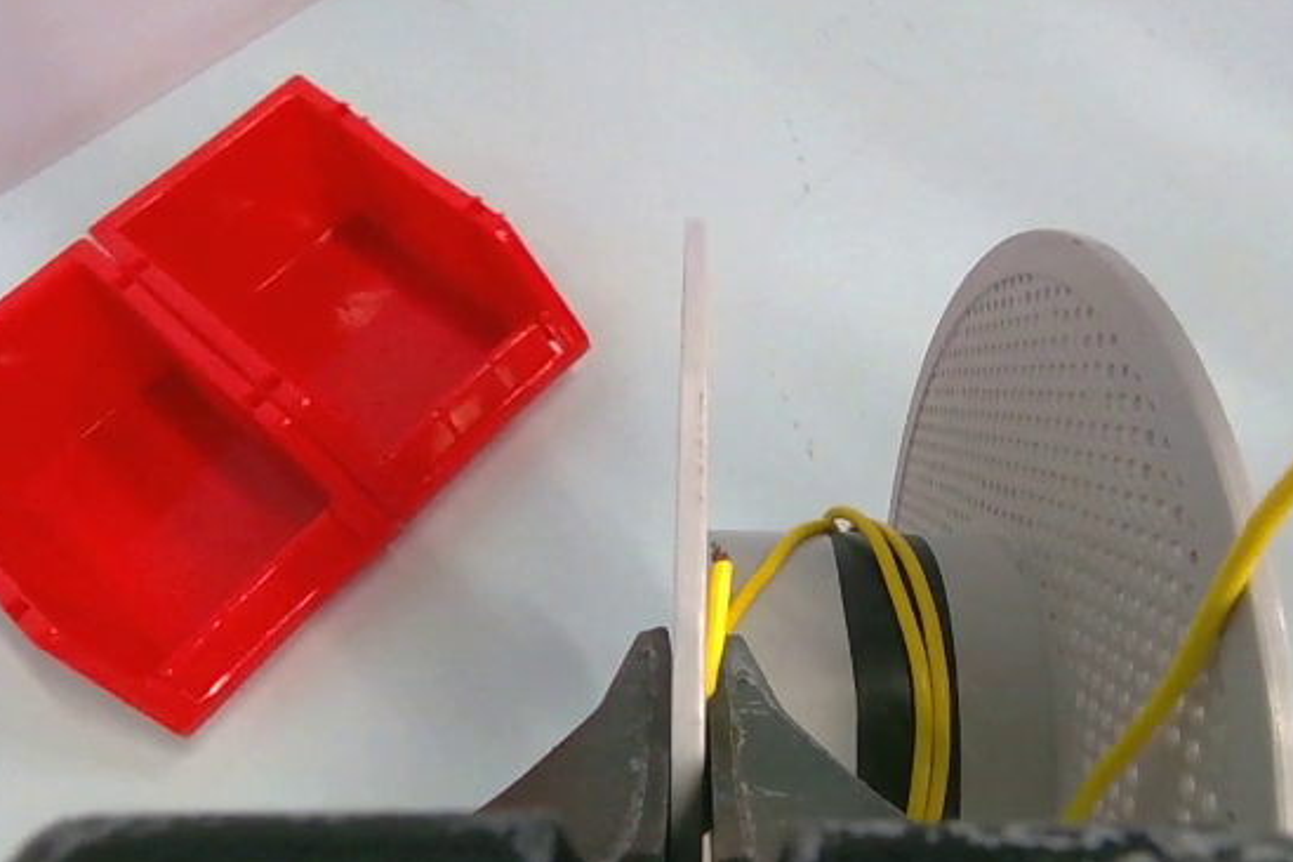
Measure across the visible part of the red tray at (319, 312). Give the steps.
Physical size ≈ 24.0 cm
Opposite edges: (1, 602), (440, 179)
Apparent size = √((440 − 1)² + (602 − 179)²) = 610 px
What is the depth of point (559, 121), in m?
0.512
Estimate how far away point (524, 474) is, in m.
0.435
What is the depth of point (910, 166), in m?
0.494
